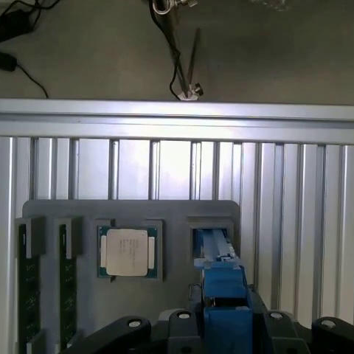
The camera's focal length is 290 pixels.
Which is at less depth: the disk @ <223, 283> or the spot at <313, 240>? disk @ <223, 283>
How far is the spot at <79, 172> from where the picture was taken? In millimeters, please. 287
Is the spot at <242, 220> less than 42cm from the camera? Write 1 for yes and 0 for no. 1
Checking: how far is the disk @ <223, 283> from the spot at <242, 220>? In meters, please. 0.169
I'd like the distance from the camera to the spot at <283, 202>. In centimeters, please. 26.9
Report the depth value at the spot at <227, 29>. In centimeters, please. 114.2
